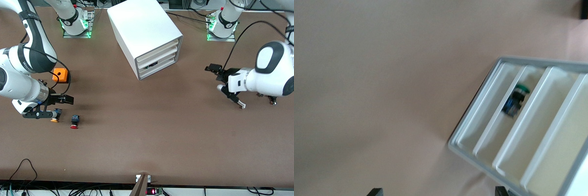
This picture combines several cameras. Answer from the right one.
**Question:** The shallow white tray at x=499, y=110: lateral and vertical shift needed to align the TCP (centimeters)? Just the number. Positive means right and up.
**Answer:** (12.4, 6.0)

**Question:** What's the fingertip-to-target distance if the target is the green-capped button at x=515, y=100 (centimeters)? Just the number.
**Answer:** 34.1

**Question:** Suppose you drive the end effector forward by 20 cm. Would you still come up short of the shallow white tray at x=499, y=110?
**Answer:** Yes

